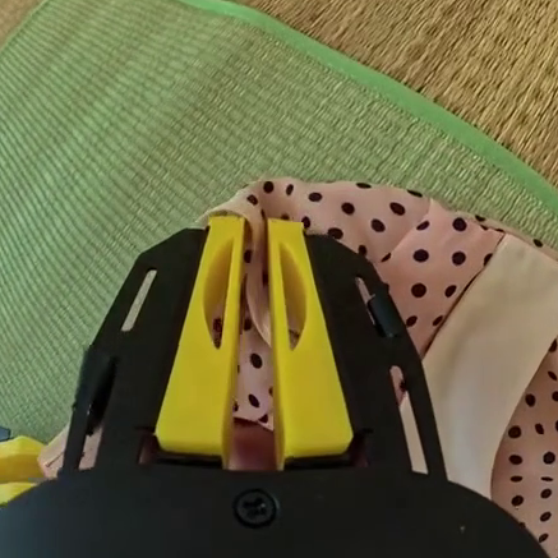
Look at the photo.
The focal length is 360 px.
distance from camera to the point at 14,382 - 7.4 inches
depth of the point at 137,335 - 3.0 inches
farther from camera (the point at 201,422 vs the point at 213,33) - The point at 213,33
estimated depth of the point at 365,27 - 6.1 inches
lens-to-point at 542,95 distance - 5.3 inches
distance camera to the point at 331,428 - 2.6 inches
